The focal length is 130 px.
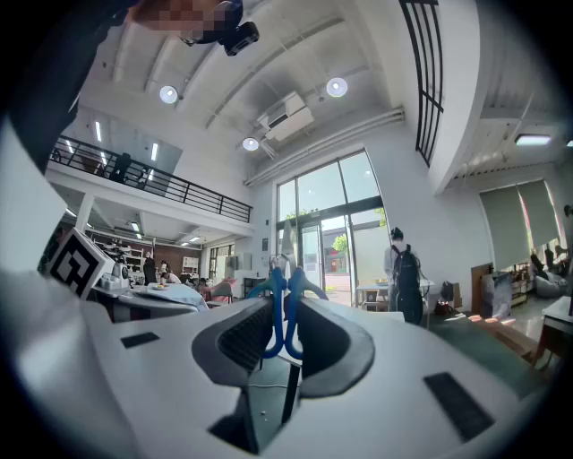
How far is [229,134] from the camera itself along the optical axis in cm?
402.6

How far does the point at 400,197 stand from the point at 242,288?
509.7 cm

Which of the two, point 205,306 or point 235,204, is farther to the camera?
point 235,204

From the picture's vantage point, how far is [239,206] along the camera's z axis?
471.4 centimetres

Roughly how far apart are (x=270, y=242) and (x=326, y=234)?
172.3 centimetres

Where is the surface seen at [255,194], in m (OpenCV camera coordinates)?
(-1.258, -1.354, 5.124)

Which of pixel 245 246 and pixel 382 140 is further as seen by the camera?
pixel 245 246

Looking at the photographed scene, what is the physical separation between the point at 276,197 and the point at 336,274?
319.4cm

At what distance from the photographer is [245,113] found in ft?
11.060

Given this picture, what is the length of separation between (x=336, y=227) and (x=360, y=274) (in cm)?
137.3

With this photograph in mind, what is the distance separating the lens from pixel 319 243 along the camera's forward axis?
3719 millimetres

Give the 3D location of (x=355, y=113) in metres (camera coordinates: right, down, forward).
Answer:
(2.041, -3.475, 3.040)

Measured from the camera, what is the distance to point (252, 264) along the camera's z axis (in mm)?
4488

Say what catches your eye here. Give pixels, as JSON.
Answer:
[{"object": "blue handles", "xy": [279, 314]}]

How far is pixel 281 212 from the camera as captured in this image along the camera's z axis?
15.277ft

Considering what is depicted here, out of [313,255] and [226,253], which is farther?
[226,253]

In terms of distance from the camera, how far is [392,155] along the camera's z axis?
102.81 inches

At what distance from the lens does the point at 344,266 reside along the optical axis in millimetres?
3250
